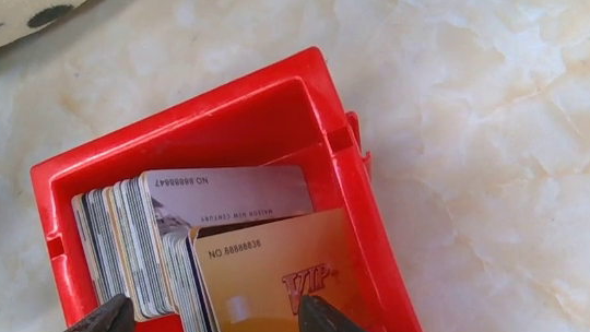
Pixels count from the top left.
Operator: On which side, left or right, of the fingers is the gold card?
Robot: right
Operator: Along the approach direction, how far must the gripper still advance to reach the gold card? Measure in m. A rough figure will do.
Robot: 0.03
